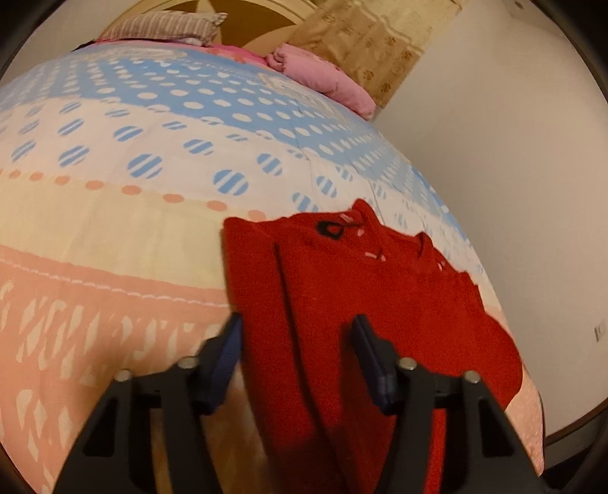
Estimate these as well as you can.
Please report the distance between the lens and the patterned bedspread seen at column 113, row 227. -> The patterned bedspread seen at column 113, row 227 lies at roughly 3.9 inches from the camera.
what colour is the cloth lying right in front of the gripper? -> the cloth in front of the gripper is red.
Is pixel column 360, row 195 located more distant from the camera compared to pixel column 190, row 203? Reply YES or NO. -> YES
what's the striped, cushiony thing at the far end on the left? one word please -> pillow
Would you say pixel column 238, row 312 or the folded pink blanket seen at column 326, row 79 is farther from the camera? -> When pixel column 238, row 312 and the folded pink blanket seen at column 326, row 79 are compared by camera distance, the farther is the folded pink blanket seen at column 326, row 79.
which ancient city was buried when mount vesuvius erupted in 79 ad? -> pompeii was buried by the eruption of mount vesuvius in 79 ad.
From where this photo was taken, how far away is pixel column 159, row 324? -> The camera is separated from pixel column 159, row 324 by 3.5 inches.
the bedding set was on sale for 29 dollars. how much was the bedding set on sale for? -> 29 dollars
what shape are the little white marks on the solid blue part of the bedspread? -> rounded dots
